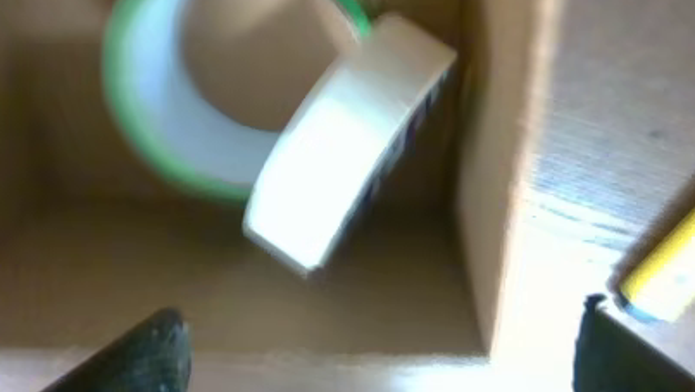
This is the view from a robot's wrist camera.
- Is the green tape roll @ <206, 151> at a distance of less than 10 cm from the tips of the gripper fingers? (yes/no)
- No
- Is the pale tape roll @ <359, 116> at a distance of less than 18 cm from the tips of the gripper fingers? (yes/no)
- Yes
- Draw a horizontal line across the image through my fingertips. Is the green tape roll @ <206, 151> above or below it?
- Above
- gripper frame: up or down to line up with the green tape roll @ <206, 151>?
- Down
